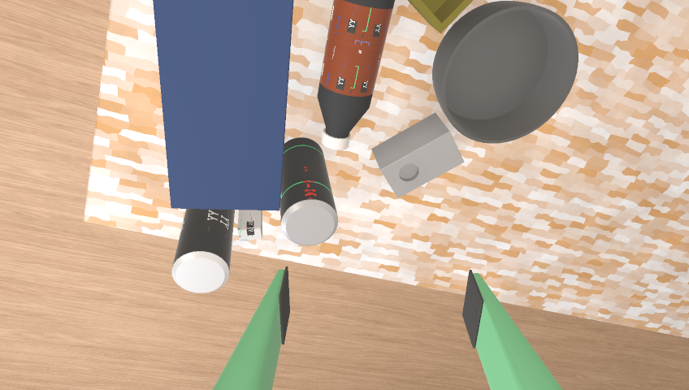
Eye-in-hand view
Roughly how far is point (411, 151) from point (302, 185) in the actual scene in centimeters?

13.4

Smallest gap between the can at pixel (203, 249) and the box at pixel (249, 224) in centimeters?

0.5

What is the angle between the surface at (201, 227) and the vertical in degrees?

0

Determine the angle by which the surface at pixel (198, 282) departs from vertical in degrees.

90

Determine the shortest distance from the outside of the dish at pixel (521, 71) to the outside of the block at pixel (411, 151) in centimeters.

0.6

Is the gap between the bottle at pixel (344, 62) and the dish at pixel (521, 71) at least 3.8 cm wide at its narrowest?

yes

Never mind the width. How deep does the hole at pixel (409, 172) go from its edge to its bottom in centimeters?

0.6

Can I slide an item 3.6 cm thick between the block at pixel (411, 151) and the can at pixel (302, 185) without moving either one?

yes

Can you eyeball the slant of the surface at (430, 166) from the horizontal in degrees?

0

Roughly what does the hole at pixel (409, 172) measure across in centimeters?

2.3

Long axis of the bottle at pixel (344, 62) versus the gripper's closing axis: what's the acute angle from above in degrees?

79

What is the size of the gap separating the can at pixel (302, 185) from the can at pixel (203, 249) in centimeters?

6.4

